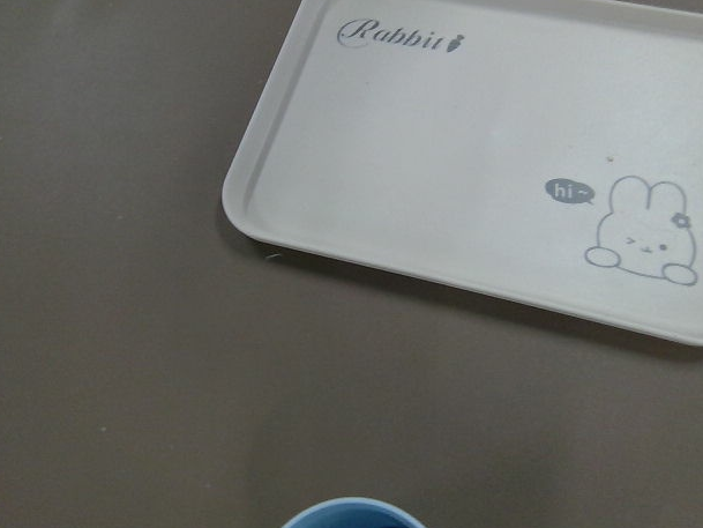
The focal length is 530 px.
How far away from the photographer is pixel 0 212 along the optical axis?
0.353m

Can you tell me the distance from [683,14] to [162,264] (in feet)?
1.227

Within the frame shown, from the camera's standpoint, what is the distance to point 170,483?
11.03 inches

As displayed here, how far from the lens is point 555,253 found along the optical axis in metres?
0.305

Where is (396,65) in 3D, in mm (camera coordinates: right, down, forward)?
(31, -136, 365)

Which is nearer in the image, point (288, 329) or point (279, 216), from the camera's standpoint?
point (288, 329)

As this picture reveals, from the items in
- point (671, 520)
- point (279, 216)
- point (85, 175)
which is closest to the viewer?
point (671, 520)

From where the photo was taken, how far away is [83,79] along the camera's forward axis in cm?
38.8

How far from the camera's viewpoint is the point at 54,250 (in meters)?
0.338

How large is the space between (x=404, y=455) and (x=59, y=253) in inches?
9.59

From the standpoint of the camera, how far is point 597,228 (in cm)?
30.8

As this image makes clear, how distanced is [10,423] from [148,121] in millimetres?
206

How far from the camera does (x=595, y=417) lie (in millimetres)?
272

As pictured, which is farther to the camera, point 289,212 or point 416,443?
point 289,212

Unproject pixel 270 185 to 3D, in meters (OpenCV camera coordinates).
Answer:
(-0.051, -0.050, 0.339)

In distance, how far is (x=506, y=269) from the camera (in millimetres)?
304

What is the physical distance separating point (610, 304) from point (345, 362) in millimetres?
148

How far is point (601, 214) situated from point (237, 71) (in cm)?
26.0

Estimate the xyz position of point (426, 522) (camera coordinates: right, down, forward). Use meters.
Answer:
(0.037, 0.127, 0.262)

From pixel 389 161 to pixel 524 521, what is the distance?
215 millimetres

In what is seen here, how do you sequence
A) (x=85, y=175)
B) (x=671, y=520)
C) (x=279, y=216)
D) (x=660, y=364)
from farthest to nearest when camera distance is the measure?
(x=85, y=175) → (x=279, y=216) → (x=660, y=364) → (x=671, y=520)

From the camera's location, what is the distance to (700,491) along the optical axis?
0.837ft
